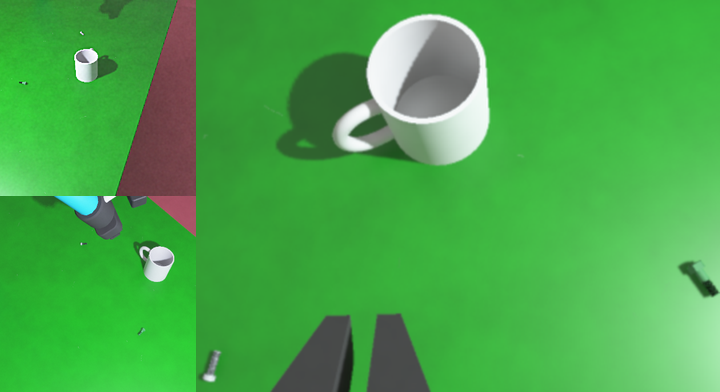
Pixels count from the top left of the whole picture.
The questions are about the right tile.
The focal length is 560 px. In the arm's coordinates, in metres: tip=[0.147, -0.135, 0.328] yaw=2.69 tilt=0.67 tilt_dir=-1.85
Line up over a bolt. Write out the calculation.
Bolt: at (703, 277)
Going straight down, the gripper lands at: (458, 345)
Error right in the picture ≈ 0.158 m
Error up in the picture ≈ 0.038 m
Picture right, in the arm's axes = (cos(yaw), sin(yaw)) = (cos(2.69), sin(2.69)) = (-0.900, 0.436)
Picture up, in the arm's axes = (-sin(yaw), cos(yaw)) = (-0.436, -0.900)
Move = error right × picture right + error up × picture up = 0.158 × (-0.900, 0.436) + 0.038 × (-0.436, -0.900) = (-0.159, 0.035) m
Goal = tip + move = (0.147, -0.135) + (-0.159, 0.035) = (-0.012, -0.100) m
Length of the move = √((-0.159)² + 0.035²) = 0.163 m
Lined up before the move (within 0.02 m)? 0.163 ≥ 0.02, so no
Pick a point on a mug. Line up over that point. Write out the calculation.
Mug: at (424, 87)
Going straight down, the gripper lands at: (458, 345)
Error right in the picture ≈ -0.017 m
Error up in the picture ≈ 0.187 m
Picture right, in the arm's axes = (cos(yaw), sin(yaw)) = (cos(2.69), sin(2.69)) = (-0.900, 0.436)
Picture up, in the arm's axes = (-sin(yaw), cos(yaw)) = (-0.436, -0.900)
Move = error right × picture right + error up × picture up = -0.017 × (-0.900, 0.436) + 0.187 × (-0.436, -0.900) = (-0.066, -0.176) m
Goal = tip + move = (0.147, -0.135) + (-0.066, -0.176) = (0.081, -0.311) m
Length of the move = √((-0.066)² + (-0.176)²) = 0.188 m
Lined up before the move (within 0.02 m)? 0.188 ≥ 0.02, so no
